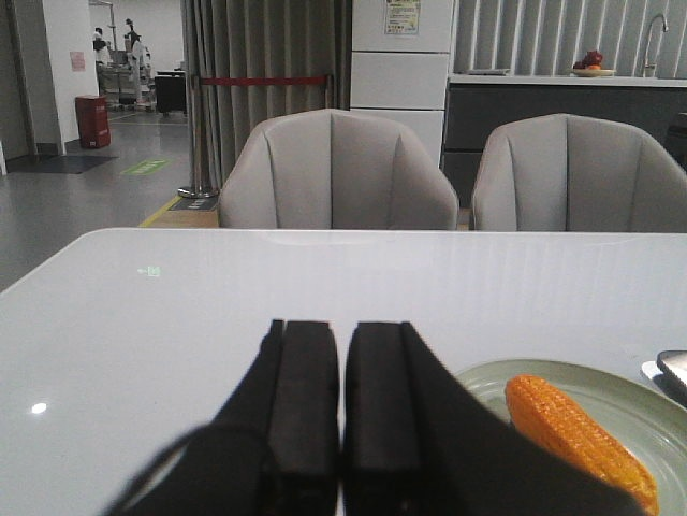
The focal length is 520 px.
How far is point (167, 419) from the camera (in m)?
0.421
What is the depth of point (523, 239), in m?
0.864
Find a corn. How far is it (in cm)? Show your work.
Position in the image: (544, 414)
Endpoints: (506, 388), (656, 490)
Apparent span = sqrt((656 - 506)**2 + (490 - 388)**2) = 181 px
Actual span ~ 11.6 cm
Distance = focal length * actual span / apparent span = 520 * 11.6 / 181 = 33.3 cm
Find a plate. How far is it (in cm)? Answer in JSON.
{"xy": [649, 424], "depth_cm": 39.7}
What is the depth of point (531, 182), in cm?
117.2
